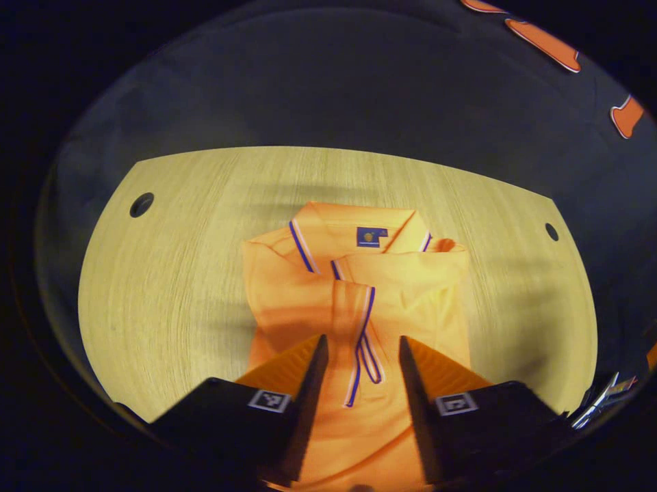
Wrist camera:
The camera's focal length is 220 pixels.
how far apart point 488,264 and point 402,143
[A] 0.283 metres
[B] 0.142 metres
A
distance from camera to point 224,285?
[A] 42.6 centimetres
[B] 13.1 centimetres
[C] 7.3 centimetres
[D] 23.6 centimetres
D
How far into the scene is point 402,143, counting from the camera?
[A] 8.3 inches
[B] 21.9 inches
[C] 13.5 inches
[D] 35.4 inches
C
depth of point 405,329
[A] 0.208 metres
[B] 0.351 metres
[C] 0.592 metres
A
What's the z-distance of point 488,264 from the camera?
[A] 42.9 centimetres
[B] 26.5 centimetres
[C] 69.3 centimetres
B
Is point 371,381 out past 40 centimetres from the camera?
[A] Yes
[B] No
B
